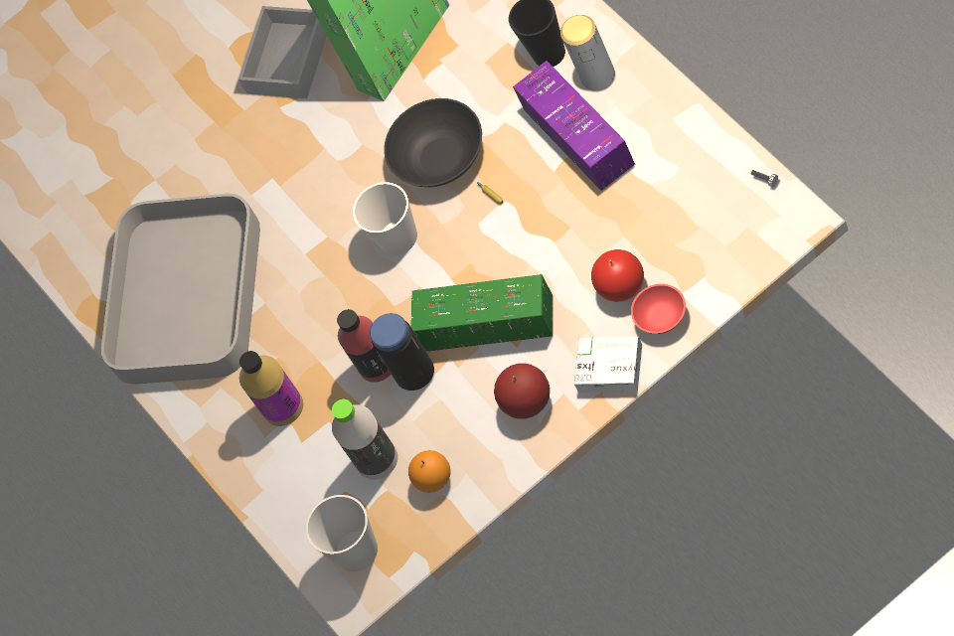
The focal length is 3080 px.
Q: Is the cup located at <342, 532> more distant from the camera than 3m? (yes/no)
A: yes
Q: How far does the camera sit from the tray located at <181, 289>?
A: 4.64m
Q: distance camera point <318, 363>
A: 4.51m
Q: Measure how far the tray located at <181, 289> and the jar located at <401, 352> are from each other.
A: 0.46m
